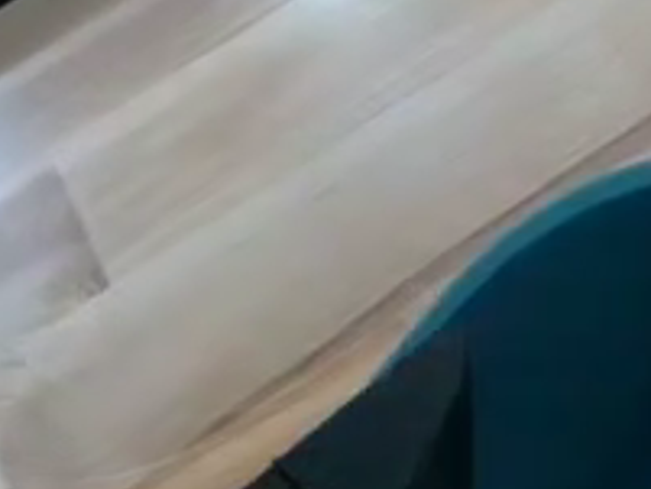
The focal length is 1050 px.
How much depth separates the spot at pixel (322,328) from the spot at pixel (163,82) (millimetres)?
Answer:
about 44 mm
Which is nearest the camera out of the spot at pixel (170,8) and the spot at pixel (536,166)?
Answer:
the spot at pixel (536,166)
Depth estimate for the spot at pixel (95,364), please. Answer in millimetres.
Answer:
about 232 mm
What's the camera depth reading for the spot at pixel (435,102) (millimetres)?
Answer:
about 231 mm
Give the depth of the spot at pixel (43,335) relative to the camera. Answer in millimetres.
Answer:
about 240 mm
